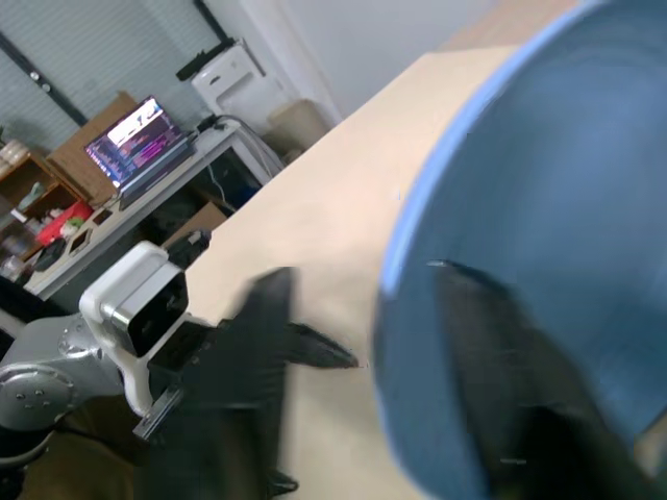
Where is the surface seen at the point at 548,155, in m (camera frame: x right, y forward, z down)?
(0.065, 0.120, -0.028)

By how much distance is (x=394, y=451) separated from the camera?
97mm

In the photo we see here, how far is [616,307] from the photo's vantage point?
0.155 meters

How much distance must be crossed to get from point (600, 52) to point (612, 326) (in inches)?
4.08

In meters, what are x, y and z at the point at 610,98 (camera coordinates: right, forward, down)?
(0.082, 0.118, -0.044)

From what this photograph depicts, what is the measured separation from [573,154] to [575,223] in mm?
25

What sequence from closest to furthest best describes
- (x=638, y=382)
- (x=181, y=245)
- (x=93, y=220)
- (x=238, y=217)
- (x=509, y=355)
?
(x=509, y=355), (x=638, y=382), (x=181, y=245), (x=238, y=217), (x=93, y=220)

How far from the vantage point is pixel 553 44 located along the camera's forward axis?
8.8 cm

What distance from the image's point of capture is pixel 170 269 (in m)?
0.214

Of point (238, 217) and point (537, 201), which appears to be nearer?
point (537, 201)

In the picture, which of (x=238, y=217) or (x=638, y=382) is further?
(x=238, y=217)

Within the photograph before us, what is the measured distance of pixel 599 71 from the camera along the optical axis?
108 millimetres

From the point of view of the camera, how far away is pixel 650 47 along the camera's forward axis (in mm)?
107

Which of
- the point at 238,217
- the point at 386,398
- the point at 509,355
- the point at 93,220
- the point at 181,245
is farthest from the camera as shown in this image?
the point at 93,220

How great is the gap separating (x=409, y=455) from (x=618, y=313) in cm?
11.1

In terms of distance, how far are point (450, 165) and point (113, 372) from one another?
0.841 ft

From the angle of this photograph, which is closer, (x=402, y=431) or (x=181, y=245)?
(x=402, y=431)

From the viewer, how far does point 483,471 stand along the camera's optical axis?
0.215 ft

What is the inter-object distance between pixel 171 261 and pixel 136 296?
1.04 inches

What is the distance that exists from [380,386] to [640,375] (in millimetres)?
123

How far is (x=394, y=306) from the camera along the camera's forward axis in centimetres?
9.1

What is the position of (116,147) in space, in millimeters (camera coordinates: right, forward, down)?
(-814, 1569, -394)

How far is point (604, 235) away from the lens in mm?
143
